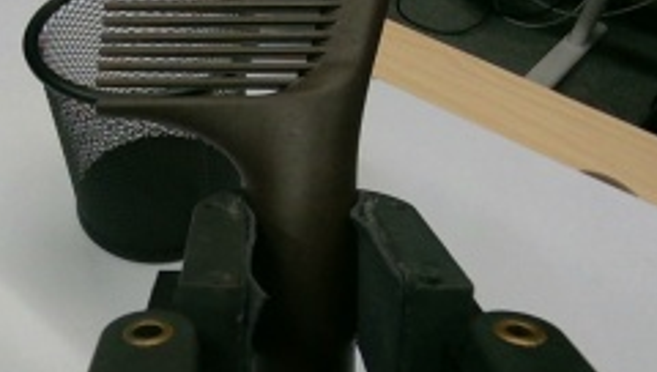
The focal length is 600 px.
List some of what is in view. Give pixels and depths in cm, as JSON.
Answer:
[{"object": "comb", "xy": [294, 53], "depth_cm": 8.4}, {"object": "cup", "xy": [124, 135], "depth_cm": 21.3}]

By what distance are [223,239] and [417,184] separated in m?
0.25

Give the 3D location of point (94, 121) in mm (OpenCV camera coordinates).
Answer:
(-85, -23, 208)

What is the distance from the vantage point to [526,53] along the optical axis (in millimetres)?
1612

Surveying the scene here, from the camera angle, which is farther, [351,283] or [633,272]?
[633,272]

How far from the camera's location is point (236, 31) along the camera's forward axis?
8.4cm

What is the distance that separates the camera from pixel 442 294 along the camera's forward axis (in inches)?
2.73

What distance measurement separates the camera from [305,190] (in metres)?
0.08

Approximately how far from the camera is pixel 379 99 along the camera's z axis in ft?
1.21

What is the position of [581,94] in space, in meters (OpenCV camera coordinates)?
(0.593, -0.216, 1.504)

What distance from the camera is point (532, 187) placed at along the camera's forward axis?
1.085ft

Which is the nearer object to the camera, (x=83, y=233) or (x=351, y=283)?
(x=351, y=283)

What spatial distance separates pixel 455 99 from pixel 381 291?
35.2cm

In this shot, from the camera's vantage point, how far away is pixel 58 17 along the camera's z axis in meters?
0.23

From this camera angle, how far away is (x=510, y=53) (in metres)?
1.60

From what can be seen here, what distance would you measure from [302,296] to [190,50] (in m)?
0.04

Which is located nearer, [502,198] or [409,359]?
[409,359]

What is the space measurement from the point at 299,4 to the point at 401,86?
33.7cm
